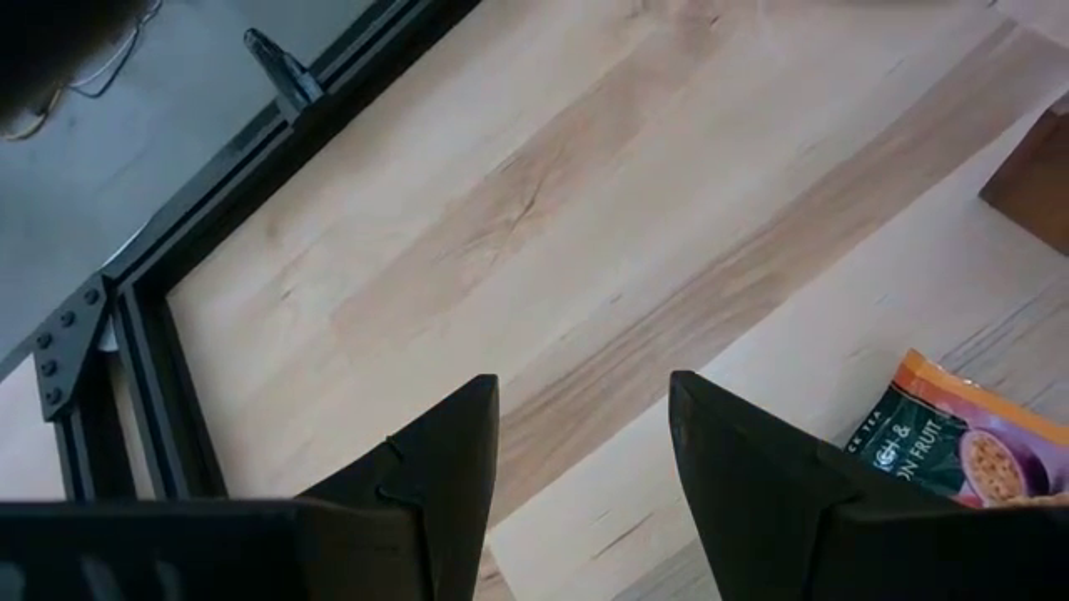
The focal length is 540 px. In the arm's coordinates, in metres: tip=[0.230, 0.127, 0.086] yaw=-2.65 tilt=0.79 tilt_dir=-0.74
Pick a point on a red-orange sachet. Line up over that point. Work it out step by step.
Red-orange sachet: at (961, 451)
Going straight down, the gripper lands at: (652, 451)
Gap right in the picture ~ 0.089 m
Gap up in the picture ~ -0.005 m
Picture right, in the arm's axes = (cos(yaw), sin(yaw)) = (cos(-2.65), sin(-2.65)) = (-0.882, -0.472)
Picture up, in the arm's axes = (-sin(yaw), cos(yaw)) = (0.472, -0.882)
Move = gap right * picture right + gap up * picture up = 0.089 * (-0.882, -0.472) + (-0.005) * (0.472, -0.882) = (-0.081, -0.038) m
Goal = tip + move = (0.230, 0.127) + (-0.081, -0.038) = (0.149, 0.089) m
Length of the move = sqrt((-0.081)**2 + (-0.038)**2) = 0.089 m
Lined up already (within 0.02 m)? 0.089 >= 0.02, so no
